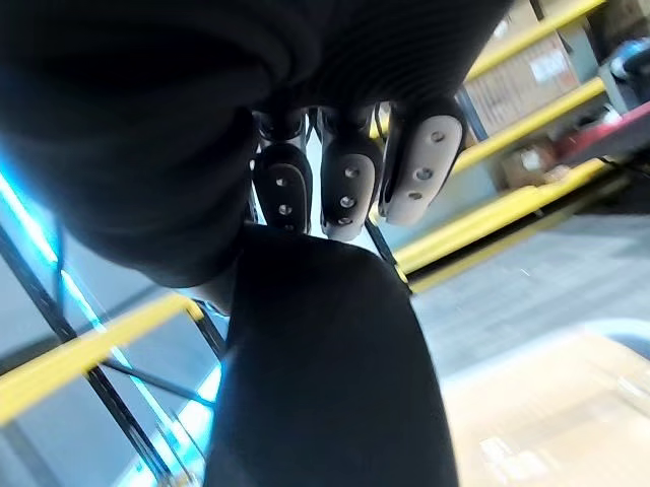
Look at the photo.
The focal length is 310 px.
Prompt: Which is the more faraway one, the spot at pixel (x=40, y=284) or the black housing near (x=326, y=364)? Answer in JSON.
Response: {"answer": "spot at pixel (x=40, y=284)"}

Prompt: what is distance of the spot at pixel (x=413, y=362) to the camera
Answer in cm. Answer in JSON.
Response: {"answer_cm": 6.9}

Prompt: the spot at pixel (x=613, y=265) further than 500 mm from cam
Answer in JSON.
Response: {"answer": true}

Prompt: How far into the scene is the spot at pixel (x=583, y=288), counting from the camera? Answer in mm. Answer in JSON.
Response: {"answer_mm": 1051}

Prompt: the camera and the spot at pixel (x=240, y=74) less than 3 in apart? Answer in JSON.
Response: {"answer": true}

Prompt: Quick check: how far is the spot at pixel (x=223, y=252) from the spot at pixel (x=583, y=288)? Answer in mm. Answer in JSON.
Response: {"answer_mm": 1357}

